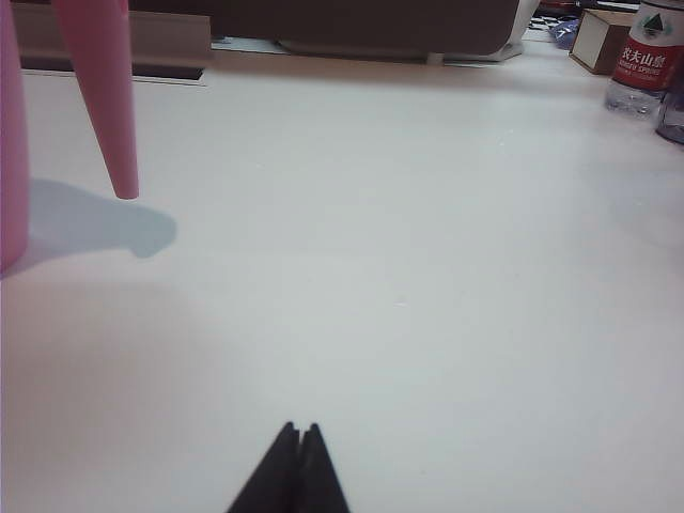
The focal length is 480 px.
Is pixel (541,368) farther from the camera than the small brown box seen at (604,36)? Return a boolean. false
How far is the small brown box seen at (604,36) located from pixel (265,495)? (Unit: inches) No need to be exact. About 34 in, straight-line.
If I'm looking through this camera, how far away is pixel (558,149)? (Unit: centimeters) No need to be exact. It's about 53 cm away.
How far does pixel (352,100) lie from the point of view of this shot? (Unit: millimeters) Roughly 596 mm from the viewpoint.
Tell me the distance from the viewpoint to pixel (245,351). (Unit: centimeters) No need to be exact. 27 cm from the camera.
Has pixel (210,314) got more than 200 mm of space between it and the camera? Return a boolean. true
